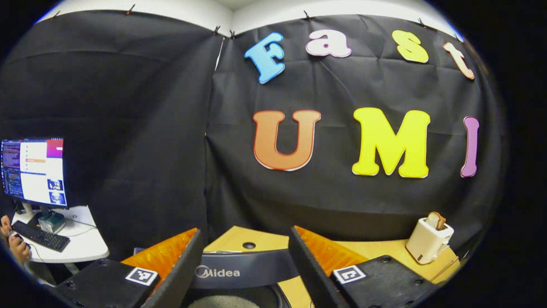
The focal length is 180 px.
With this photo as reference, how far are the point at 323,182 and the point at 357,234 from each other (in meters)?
0.298

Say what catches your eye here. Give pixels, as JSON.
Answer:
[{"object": "keyboard", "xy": [41, 235]}, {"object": "rice cooker", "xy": [233, 289]}, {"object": "lit screen", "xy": [33, 171]}, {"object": "white desk", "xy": [74, 237]}]

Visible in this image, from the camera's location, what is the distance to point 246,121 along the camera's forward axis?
792mm

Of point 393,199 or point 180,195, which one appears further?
point 180,195

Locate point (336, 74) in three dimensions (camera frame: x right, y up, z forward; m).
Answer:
(0.269, 0.363, 0.626)

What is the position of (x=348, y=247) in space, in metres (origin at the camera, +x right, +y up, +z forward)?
(0.319, -0.416, 0.572)

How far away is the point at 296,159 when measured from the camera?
68.8 centimetres

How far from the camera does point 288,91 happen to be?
72.0 cm

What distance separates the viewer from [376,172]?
557 millimetres

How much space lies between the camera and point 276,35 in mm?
742

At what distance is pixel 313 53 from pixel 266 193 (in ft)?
2.407

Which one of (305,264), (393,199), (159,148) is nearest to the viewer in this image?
(305,264)

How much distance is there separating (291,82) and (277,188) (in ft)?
1.704

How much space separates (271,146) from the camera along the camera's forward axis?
0.734 metres

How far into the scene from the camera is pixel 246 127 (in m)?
0.788

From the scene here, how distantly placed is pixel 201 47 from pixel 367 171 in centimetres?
108.9

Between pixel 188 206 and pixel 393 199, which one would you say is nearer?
pixel 393 199

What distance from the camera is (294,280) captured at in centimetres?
39.0
